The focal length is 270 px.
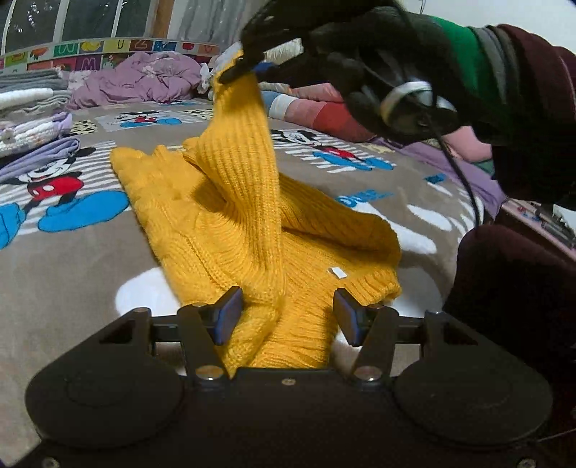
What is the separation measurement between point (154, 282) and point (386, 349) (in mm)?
161

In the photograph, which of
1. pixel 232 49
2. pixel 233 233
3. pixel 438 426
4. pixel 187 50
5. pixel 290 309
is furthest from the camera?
pixel 187 50

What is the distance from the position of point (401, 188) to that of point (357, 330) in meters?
0.45

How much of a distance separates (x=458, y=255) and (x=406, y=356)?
21.3 cm

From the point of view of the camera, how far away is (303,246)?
0.24m

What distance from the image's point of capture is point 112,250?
0.611ft

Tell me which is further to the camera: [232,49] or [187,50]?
[187,50]

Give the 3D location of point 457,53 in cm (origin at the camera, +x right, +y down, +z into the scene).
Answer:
(10.6, -11.2, 11.6)

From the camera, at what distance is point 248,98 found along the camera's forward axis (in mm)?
221

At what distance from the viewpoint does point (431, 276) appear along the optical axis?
0.26m

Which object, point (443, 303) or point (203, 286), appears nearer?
point (203, 286)

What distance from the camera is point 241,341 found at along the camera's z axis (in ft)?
0.45

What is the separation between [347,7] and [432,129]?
11.5 centimetres

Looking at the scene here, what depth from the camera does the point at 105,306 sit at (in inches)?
5.52

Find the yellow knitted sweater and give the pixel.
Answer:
[252,230]

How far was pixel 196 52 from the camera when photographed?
4.923 feet

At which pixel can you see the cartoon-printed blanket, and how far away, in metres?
[72, 252], 0.168 metres

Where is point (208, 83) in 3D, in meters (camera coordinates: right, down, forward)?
(-0.453, -0.827, 1.287)

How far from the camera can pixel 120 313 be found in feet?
0.46

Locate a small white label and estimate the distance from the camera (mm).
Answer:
(337, 273), 197 mm
